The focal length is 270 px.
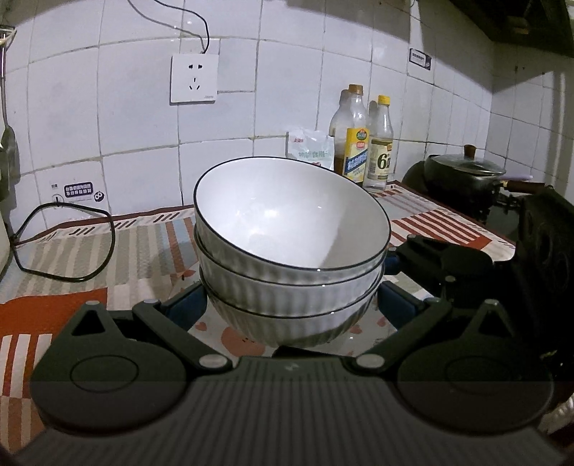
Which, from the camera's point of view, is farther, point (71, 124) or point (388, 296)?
point (71, 124)

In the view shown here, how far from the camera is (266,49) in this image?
441 millimetres

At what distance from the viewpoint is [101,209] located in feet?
1.356

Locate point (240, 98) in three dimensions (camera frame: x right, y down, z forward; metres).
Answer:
(-0.093, -0.234, 0.466)

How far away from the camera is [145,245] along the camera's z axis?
1.205 ft

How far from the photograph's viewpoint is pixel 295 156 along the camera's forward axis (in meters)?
0.559

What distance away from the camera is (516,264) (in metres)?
0.132

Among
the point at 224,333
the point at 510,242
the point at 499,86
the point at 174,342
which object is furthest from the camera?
the point at 499,86

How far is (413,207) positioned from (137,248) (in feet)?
1.893

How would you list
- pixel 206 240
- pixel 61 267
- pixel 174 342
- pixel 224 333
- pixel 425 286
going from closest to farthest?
pixel 174 342 → pixel 206 240 → pixel 425 286 → pixel 224 333 → pixel 61 267

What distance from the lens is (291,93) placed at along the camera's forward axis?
20.02 inches

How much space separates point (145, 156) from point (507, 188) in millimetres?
831

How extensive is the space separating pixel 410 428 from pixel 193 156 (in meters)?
0.507

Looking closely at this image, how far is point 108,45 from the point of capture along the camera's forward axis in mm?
298

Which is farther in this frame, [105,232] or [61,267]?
[105,232]

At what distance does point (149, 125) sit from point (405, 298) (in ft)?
1.530

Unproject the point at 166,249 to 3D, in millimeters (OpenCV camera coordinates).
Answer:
(-180, 41, 365)

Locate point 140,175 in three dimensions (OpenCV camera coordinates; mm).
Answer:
(-273, -85, 433)

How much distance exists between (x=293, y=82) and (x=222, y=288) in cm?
49.4

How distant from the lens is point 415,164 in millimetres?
795

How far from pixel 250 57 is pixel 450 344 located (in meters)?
0.525

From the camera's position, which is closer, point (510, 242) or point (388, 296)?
point (388, 296)

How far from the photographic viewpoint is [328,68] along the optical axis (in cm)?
52.0
